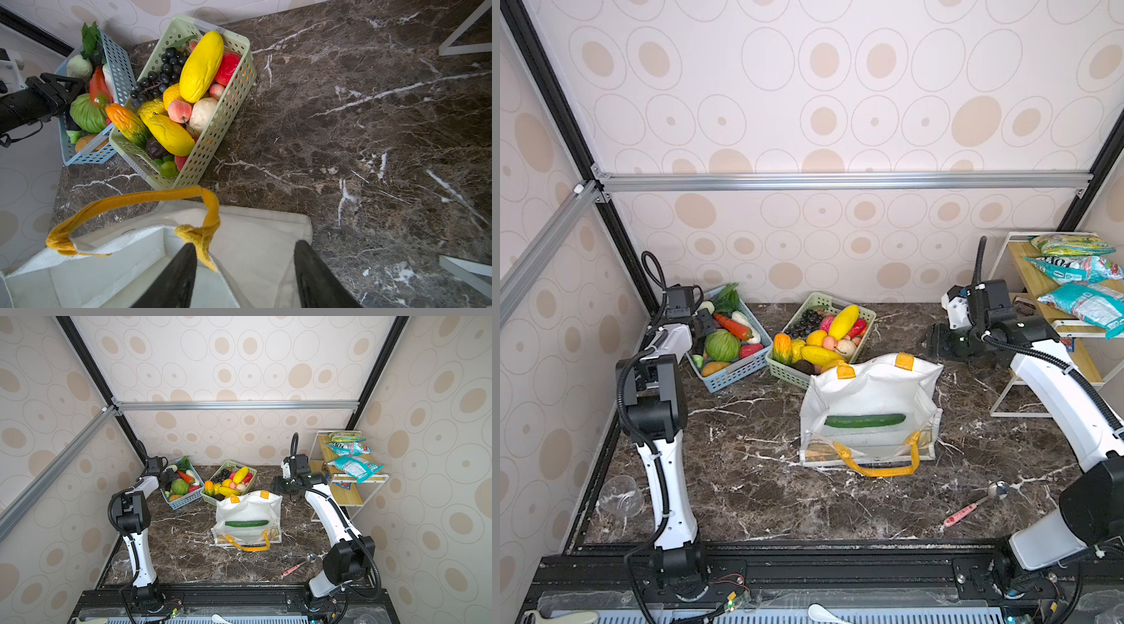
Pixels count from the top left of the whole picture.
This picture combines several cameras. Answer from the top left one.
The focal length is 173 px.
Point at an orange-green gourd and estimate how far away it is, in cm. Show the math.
Location: (127, 124)
Edges: (121, 131), (137, 115)
Size in pixels = √((137 - 121)² + (131 - 115)²) = 23 px
Actual size ≈ 4.3 cm
Distance from the camera = focal length · actual size / size in pixels = 173 · 4.3 / 23 = 32.3 cm
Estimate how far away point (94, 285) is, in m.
0.23
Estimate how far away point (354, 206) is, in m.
0.27
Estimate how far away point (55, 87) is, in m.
0.40
